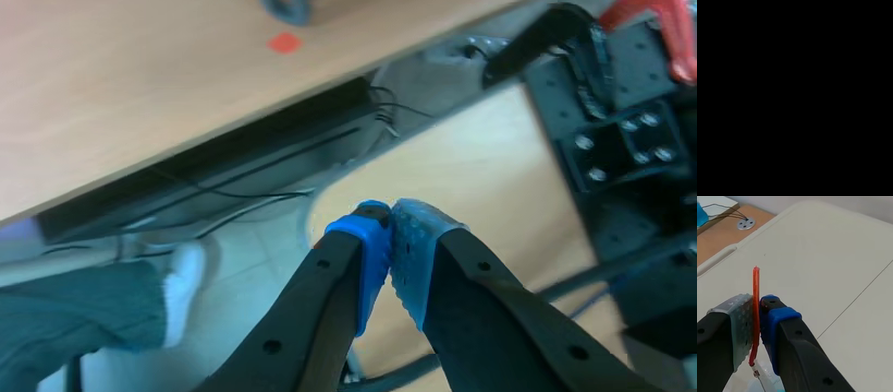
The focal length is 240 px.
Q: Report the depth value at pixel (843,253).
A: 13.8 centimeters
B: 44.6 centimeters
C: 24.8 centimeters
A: B
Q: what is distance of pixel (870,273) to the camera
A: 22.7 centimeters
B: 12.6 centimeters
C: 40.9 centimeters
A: C
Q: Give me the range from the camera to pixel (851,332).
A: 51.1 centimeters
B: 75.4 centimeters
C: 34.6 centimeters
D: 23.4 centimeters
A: C
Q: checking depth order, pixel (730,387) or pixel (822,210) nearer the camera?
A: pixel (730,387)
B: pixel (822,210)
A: A
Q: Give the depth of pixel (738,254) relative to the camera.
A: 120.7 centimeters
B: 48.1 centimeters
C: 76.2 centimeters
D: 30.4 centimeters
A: B
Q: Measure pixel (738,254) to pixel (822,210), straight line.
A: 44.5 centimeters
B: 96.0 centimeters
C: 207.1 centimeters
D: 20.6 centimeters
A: D
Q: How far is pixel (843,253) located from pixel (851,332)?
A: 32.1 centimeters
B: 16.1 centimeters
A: B
